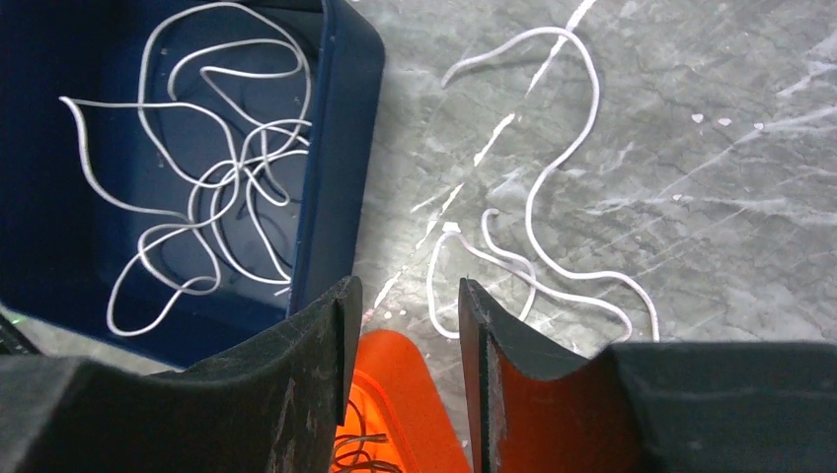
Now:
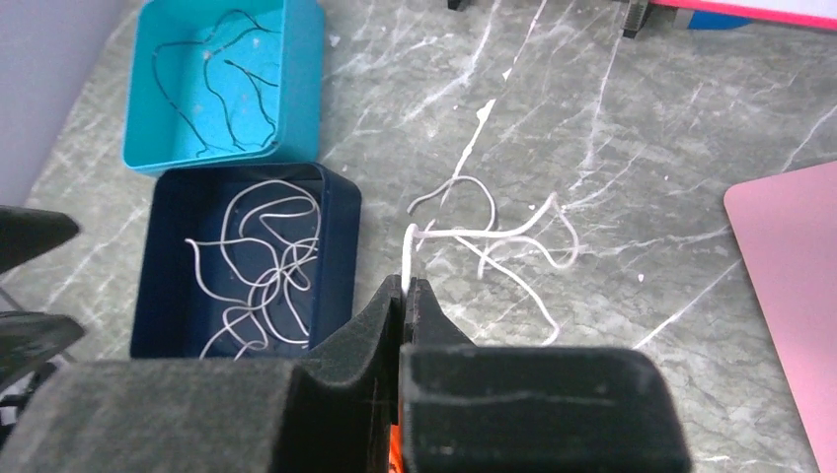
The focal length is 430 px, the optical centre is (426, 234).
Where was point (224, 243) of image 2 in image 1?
[144, 107]
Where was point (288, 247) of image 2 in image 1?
[254, 129]
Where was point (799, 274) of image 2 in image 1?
out of view
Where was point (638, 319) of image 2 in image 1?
out of view
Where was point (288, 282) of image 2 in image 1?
[253, 187]
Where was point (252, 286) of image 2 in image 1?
[194, 184]
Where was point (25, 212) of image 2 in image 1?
out of view
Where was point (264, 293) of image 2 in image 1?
[213, 199]
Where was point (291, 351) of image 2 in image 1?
[259, 293]
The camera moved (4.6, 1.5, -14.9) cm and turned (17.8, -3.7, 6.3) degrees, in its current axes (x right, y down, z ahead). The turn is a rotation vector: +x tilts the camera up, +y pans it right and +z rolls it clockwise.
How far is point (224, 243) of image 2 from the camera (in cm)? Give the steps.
Same point in image 1: (144, 107)
Lens distortion: small
Without the rotation = (144, 107) rotated by (-17.8, 3.7, -6.3) degrees = (186, 274)
Parallax in x = 186 − 224 = -38 px
Pixels from centre = 186 − 426 = -240 px
Depth = (focal length × move right − pixels from centre × move ahead) / parallax = (430 × 4.6 − (-240) × (-14.9)) / (-38) = (1978 − 3576) / (-38) = -1598 / (-38) = 42.1 cm
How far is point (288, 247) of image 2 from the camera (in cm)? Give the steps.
Same point in image 1: (254, 129)
Lens distortion: small
Without the rotation = (254, 129) rotated by (-17.8, 3.7, -6.3) degrees = (286, 282)
Parallax in y = 282 − 247 = 35 px
Pixels from centre = 282 − 234 = 48 px
Depth = (focal length × move down − pixels from centre × move ahead) / parallax = (430 × 1.5 − 48 × (-14.9)) / 35 = (645 − (-715.2)) / 35 = 1360.2 / 35 = 38.9 cm
